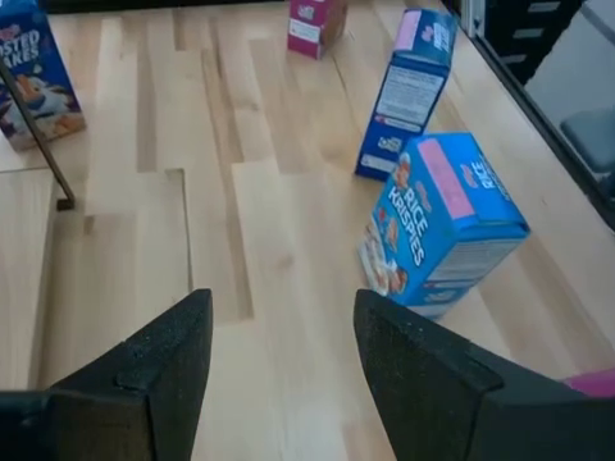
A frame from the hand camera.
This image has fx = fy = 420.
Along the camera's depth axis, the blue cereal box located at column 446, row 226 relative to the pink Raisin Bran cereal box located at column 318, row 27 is closer.
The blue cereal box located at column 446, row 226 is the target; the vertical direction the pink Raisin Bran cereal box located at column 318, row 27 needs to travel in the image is down.
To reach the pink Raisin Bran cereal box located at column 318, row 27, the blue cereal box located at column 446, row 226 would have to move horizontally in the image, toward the left.
